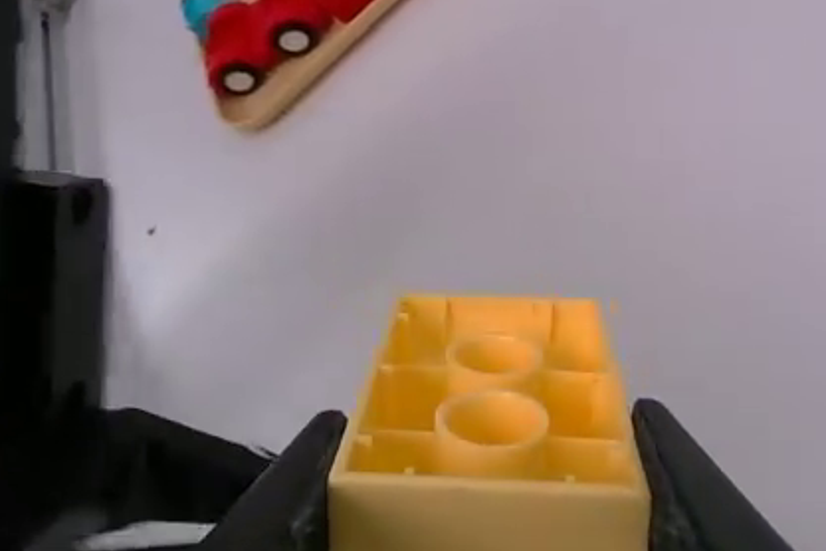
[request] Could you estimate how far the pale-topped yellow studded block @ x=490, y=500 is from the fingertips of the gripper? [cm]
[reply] 2.1 cm
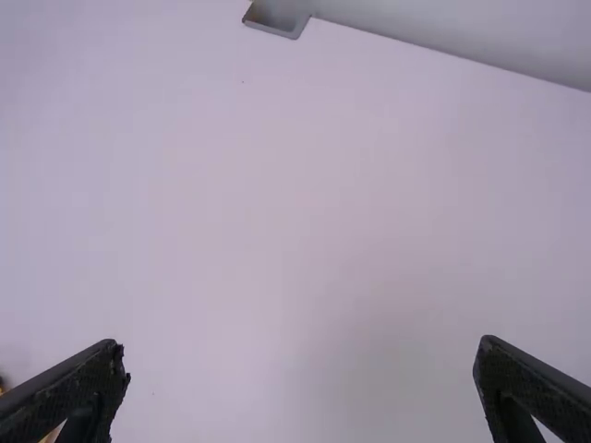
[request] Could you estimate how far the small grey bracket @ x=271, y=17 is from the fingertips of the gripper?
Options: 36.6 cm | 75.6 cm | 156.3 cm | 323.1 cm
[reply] 36.6 cm
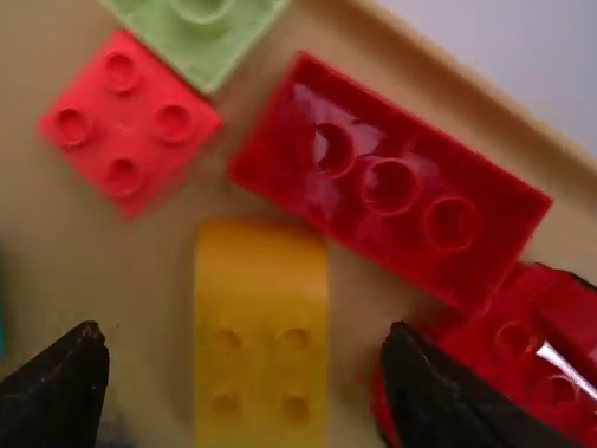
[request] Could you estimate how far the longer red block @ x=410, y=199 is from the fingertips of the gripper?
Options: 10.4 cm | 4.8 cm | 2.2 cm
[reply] 4.8 cm
